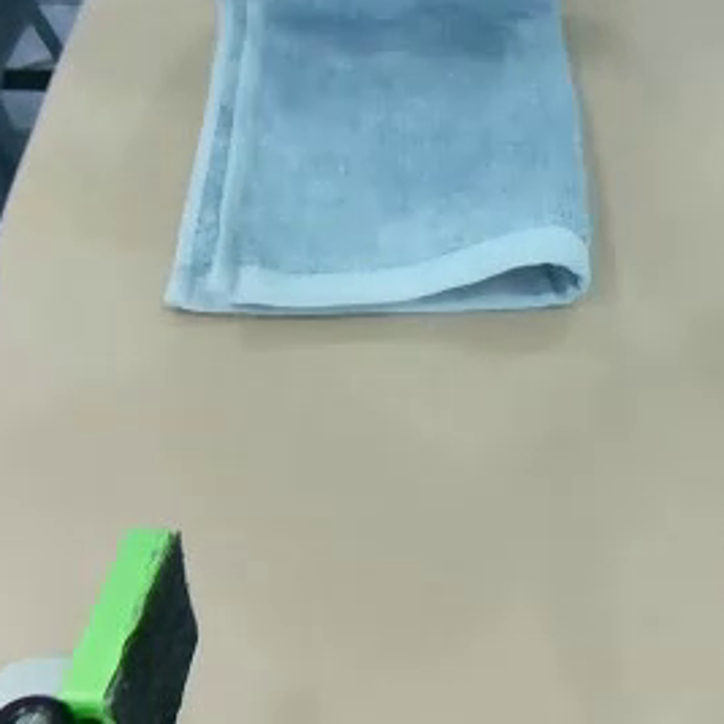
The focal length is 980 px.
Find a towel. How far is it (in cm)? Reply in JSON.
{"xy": [389, 164], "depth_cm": 43.7}
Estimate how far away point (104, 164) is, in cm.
44.4
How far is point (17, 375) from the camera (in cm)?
38.2
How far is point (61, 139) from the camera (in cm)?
45.4
